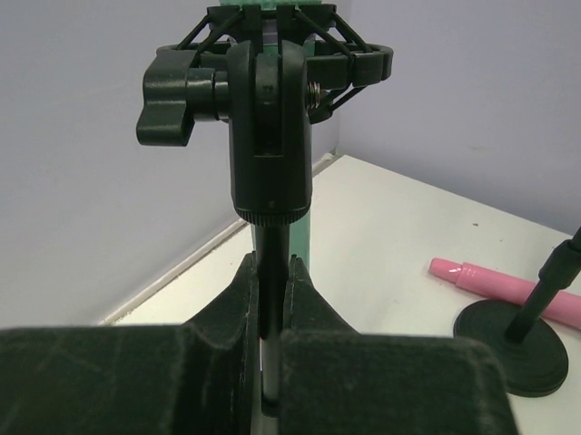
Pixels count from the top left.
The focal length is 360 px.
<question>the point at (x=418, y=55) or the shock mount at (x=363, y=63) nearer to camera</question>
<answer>the shock mount at (x=363, y=63)</answer>
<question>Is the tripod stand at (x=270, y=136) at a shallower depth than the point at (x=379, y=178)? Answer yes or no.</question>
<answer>yes</answer>
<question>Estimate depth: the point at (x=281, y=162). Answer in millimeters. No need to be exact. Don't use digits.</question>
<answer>eighty-five millimetres</answer>
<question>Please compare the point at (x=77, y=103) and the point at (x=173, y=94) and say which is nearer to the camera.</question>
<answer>the point at (x=173, y=94)</answer>
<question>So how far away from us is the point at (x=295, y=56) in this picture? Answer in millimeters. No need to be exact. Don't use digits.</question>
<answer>eighty-one millimetres</answer>
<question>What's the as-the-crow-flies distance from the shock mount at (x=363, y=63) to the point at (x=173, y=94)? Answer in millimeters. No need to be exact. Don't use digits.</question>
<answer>sixty-four millimetres</answer>
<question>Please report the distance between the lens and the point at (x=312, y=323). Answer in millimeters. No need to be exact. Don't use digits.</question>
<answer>eighty millimetres</answer>
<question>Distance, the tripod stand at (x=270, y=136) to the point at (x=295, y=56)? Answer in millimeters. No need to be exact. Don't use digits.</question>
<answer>nineteen millimetres</answer>
